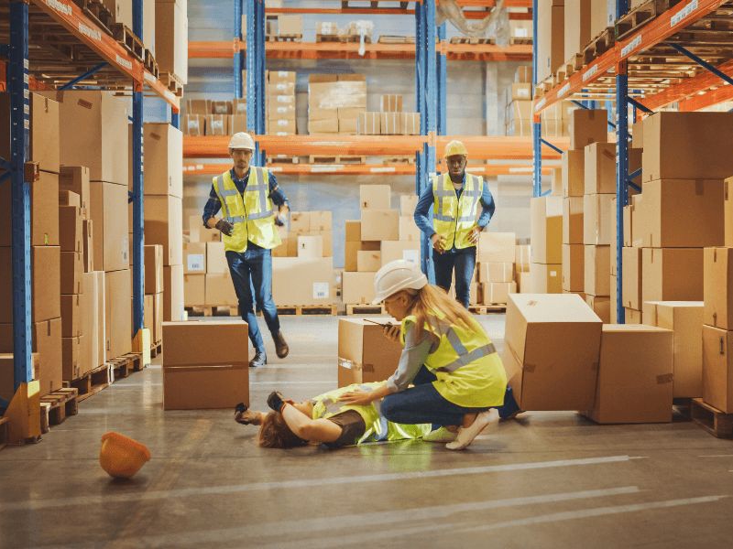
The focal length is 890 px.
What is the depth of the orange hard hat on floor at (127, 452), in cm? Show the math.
Endpoints: (98, 455), (150, 455)
Physical span ≈ 24.0 cm
Apparent span = 150 - 98 = 52 px
Distance = focal length · physical span / apparent span = 890 · 24.0 / 52 = 410.8 cm
